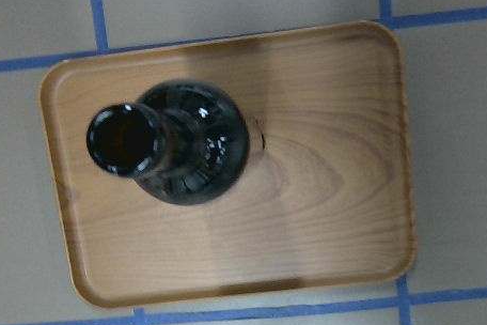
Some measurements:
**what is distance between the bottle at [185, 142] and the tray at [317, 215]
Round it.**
Around 9 inches.

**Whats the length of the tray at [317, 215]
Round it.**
Around 12 inches.

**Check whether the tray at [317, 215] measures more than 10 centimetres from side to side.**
Yes.

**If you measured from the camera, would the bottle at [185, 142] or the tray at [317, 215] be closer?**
The bottle.

